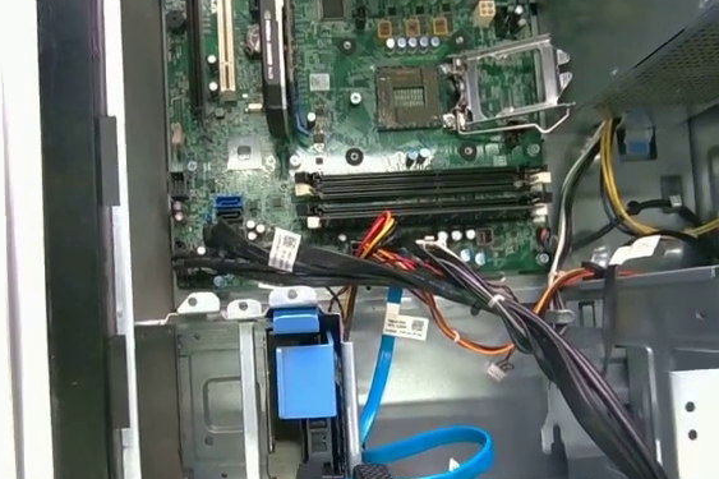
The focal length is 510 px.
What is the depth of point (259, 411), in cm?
18.8
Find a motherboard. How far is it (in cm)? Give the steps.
Pixel: (333, 102)
Edge pixels: (170, 127), (540, 127)
Size in the image = 540 − 170 = 370 px
True size ≈ 24.0 cm
Depth = focal length × true size ÷ size in the image = 510 × 24.0 ÷ 370 = 33.1 cm
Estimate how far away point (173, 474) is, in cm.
30.0
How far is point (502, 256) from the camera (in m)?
0.329
